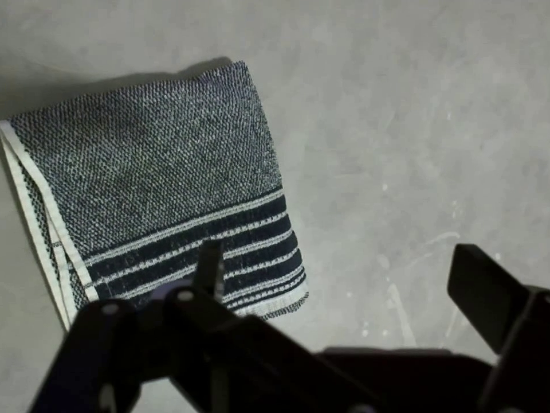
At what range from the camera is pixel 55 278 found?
35.6cm

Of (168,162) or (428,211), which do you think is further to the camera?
(428,211)

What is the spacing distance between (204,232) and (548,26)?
54.2cm

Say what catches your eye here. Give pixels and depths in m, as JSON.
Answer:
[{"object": "towel", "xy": [165, 160], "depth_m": 0.367}]

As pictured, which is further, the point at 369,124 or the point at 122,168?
the point at 369,124

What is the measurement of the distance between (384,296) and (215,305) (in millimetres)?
431

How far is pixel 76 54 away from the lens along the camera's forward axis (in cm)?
34.8

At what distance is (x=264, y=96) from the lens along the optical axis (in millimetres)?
416

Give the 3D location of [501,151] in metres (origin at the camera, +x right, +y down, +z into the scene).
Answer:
(0.299, -0.073, 0.564)

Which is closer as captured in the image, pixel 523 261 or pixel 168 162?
pixel 168 162

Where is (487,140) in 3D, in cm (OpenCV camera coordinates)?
(27.5, -8.5, 55.2)

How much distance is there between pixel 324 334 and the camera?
0.478 meters

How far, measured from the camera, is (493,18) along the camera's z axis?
533mm

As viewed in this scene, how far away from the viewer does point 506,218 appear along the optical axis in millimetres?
583

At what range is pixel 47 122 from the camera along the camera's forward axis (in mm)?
332

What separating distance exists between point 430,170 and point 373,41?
168 mm

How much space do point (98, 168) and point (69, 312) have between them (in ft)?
0.420

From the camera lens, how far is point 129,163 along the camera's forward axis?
35.7cm
